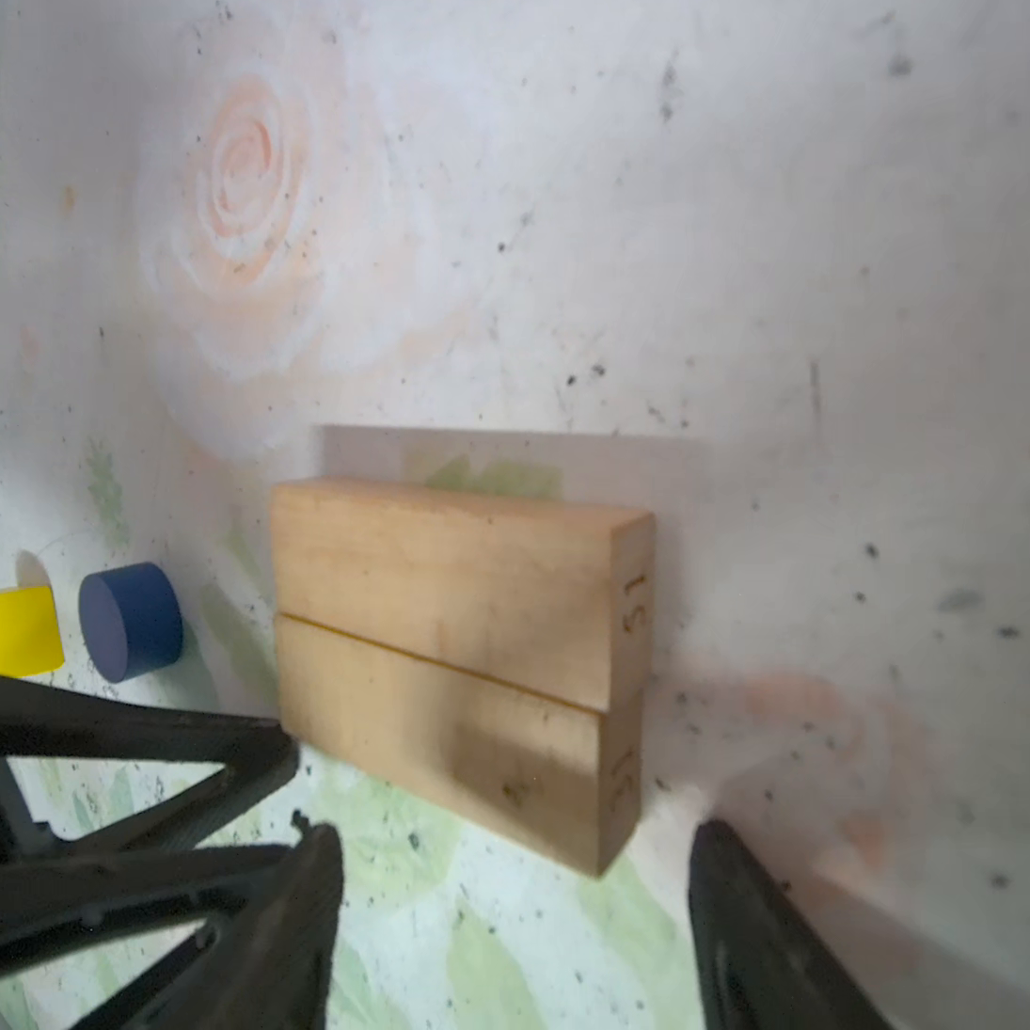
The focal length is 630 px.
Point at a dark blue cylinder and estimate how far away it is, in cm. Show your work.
Location: (132, 619)
Opposite edges: (83, 635), (178, 606)
Apparent span = sqrt((178 - 83)**2 + (635 - 606)**2) = 99 px
Actual span ~ 2.9 cm
Depth = focal length * actual span / apparent span = 630 * 2.9 / 99 = 18.5 cm
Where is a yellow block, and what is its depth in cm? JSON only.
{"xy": [20, 629], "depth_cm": 23.2}
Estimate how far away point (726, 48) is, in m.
0.080
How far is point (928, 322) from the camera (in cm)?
7.2
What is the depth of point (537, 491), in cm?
10.6
